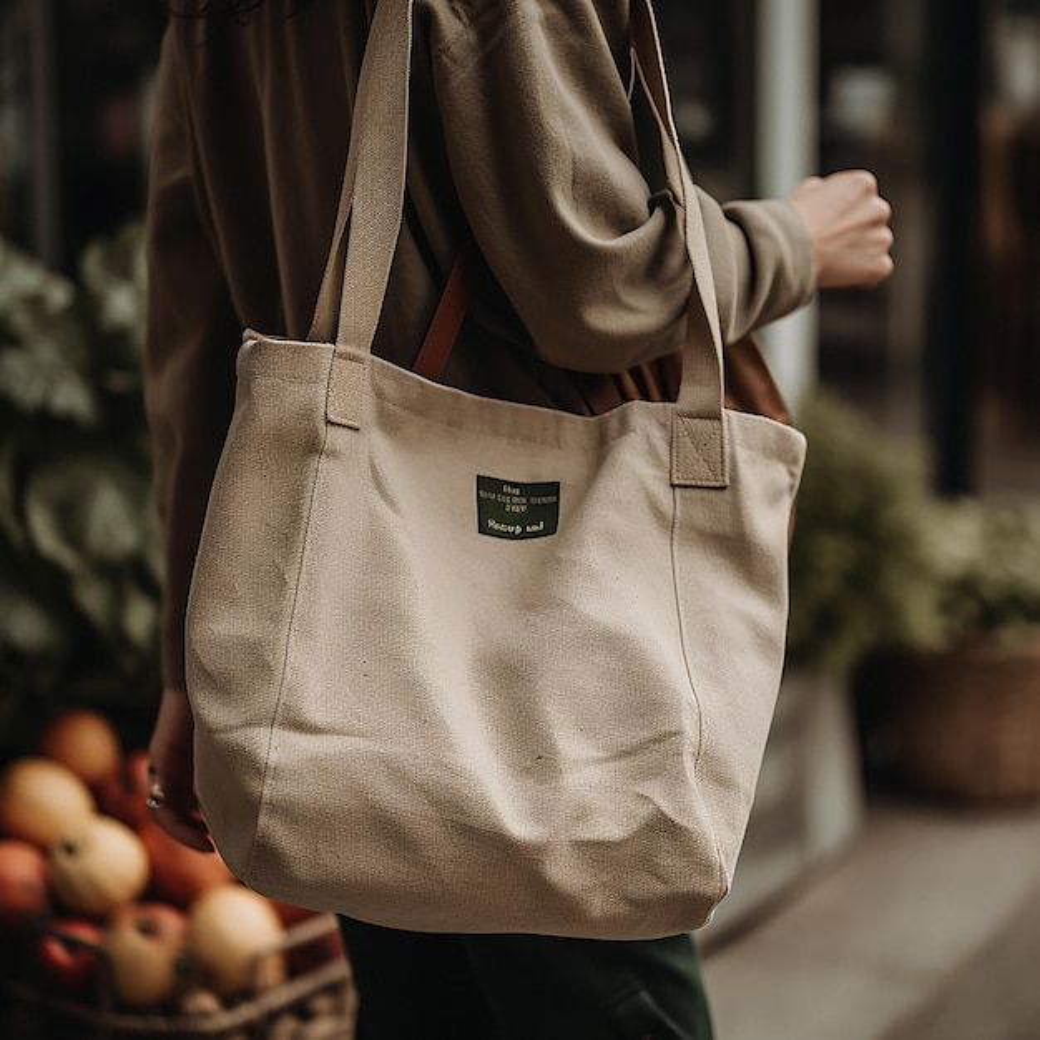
I need the depth offset of the green plant at column 859, row 544 relative to the red apple at column 180, row 866, please. Use a full sentence.
The offset in depth of the green plant at column 859, row 544 relative to the red apple at column 180, row 866 is 2.7 ft.

Tell me the distance between the camera and point column 758, row 469. Use a full sentence.
Point column 758, row 469 has a depth from the camera of 4.5 ft.

How far is the apple at column 236, row 941 located from the small rectangular tag at column 517, row 509? Use a full sentence.
The real-world distance between the apple at column 236, row 941 and the small rectangular tag at column 517, row 509 is approximately 2.3 ft.

Next: depth of the apple at column 236, row 941 minus depth of point column 765, row 505. Use a full sentence.
How much farther the apple at column 236, row 941 is than point column 765, row 505 from the camera: 1.8 ft.

What's the distance from my viewpoint to point column 977, row 608? Use a full sentence.
From where the picture was taken, point column 977, row 608 is about 9.8 ft away.

Find the depth of the small rectangular tag. Use a full sentence.
Relative to the camera, the small rectangular tag sits at a depth of 4.4 ft.

